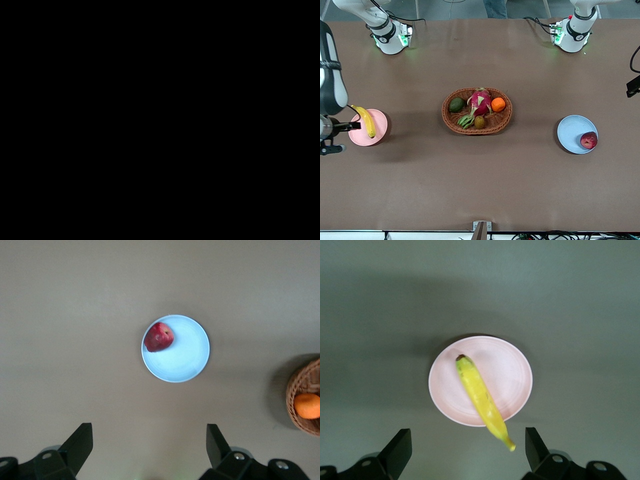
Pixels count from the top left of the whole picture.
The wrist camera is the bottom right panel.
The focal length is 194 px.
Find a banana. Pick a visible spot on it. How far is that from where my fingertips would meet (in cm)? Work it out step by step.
Where the fingertips would meet: at (468, 431), depth ≈ 16.4 cm
Banana: at (480, 396), depth ≈ 35.9 cm
Forward = object depth - fingertip depth = 35.9 - 16.4 = 19.5 cm
Right of the fingertips ≈ 0.9 cm
Down from the fingertips ≈ 0.7 cm
Total distance = √(forward² + right² + down²) = √(19.5² + 0.9² + 0.7²) = 19.5 cm
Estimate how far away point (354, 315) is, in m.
0.33
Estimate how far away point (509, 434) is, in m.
0.45
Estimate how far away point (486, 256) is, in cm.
30.4
